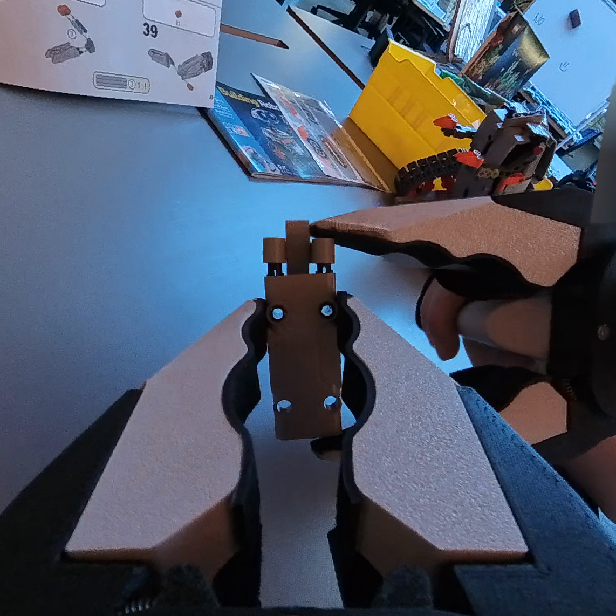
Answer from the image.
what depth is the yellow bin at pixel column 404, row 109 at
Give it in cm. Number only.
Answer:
59.5
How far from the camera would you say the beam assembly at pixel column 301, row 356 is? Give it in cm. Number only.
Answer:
14.3
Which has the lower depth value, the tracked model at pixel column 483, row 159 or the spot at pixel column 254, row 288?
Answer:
spot at pixel column 254, row 288
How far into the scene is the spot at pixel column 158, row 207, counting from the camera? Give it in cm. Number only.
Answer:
27.3
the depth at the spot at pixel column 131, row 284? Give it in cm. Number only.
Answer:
22.2
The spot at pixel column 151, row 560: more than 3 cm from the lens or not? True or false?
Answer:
true
